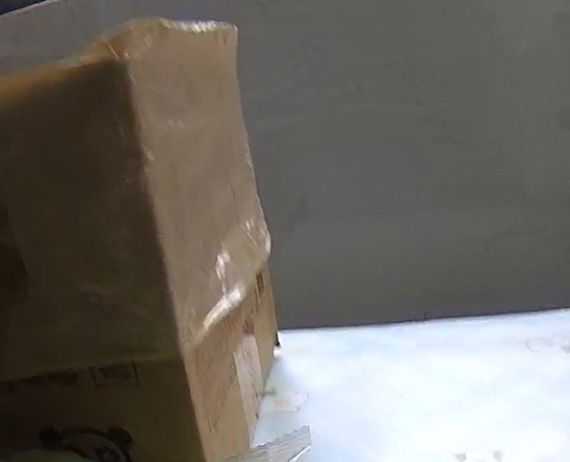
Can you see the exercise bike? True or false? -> False
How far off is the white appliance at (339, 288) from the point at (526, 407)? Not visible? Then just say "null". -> null
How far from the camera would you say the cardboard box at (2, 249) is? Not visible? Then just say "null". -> 229 mm
